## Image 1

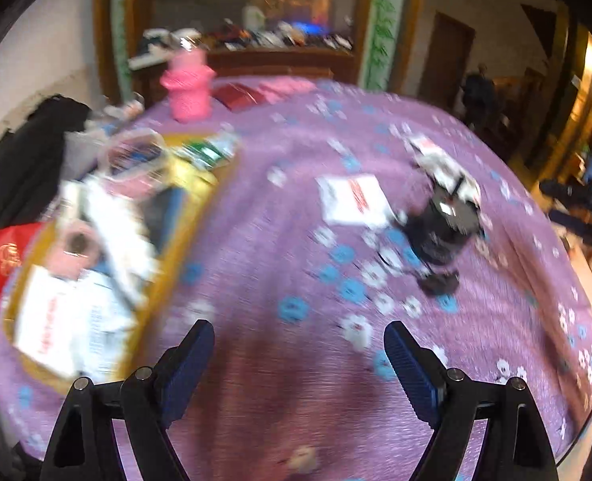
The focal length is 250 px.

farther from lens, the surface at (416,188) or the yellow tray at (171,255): the surface at (416,188)
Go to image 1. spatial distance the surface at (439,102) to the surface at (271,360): 515.1 cm
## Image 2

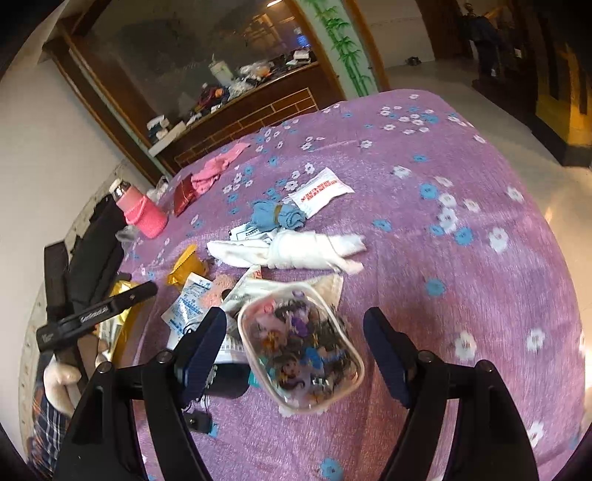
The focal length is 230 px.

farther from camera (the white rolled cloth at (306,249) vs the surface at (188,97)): the surface at (188,97)
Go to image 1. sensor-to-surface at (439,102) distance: 353.8 cm
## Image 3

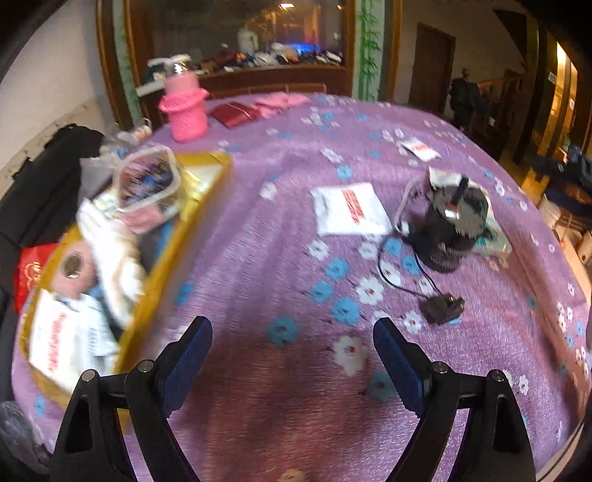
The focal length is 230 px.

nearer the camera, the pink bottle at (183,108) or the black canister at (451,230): the black canister
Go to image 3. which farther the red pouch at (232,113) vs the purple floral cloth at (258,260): the red pouch
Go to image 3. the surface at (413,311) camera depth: 15.7 cm
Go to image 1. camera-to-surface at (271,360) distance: 14.2 cm
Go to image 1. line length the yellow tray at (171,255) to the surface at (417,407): 15.6 cm
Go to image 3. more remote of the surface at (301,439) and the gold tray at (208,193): the gold tray at (208,193)
